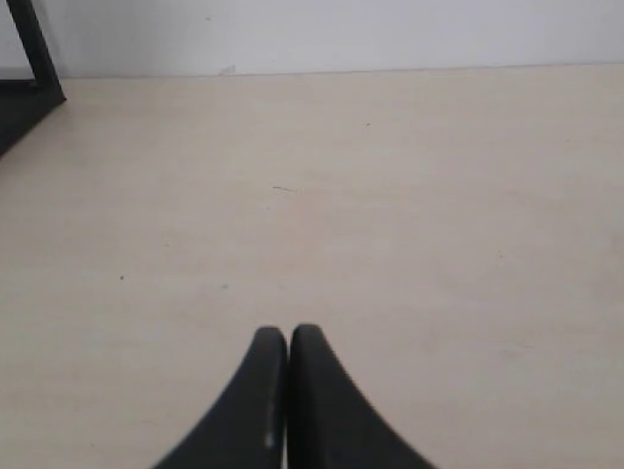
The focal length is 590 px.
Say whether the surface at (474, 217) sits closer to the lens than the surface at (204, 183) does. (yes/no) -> Yes
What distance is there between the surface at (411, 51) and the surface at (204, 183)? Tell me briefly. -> Looks like 29.1cm.
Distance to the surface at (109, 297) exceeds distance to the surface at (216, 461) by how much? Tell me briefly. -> I'd say 32.9cm.
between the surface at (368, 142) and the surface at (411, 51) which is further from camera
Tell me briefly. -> That's the surface at (411, 51).
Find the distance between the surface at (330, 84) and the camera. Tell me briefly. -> The camera is 64.6cm from the surface at (330, 84).
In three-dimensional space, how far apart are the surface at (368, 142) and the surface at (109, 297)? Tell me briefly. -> That's roughly 26.5cm.
